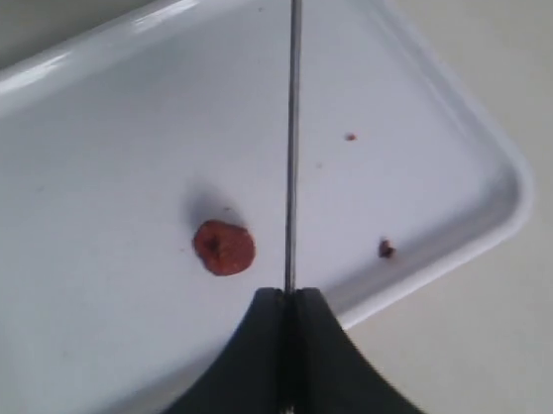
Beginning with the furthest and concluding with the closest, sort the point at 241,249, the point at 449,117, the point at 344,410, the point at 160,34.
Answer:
the point at 160,34 → the point at 449,117 → the point at 241,249 → the point at 344,410

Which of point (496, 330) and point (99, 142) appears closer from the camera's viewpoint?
point (496, 330)

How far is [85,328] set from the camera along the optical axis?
0.22m

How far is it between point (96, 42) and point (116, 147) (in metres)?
0.06

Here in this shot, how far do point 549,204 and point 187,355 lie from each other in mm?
178

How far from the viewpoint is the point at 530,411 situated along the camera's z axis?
201 mm

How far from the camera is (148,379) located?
0.21 metres

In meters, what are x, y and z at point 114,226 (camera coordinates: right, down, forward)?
(-0.077, 0.009, 0.234)

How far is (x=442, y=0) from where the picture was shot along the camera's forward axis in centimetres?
26.6

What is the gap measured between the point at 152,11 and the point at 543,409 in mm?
263

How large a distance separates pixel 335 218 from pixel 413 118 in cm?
6.5

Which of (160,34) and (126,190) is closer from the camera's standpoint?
(126,190)

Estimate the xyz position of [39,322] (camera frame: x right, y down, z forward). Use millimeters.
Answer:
(-105, 51, 224)

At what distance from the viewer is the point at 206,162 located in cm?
24.0

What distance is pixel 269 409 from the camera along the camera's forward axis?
70 mm

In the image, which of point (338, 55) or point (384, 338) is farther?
point (338, 55)

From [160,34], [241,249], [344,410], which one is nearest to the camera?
[344,410]

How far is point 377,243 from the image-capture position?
0.22m

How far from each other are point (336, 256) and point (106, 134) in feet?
0.43

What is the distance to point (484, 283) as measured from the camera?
0.713 ft

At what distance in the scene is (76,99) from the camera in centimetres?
25.7

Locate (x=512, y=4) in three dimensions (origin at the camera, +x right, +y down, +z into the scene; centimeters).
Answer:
(13.0, -11.1, 26.4)

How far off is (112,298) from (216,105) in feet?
0.35
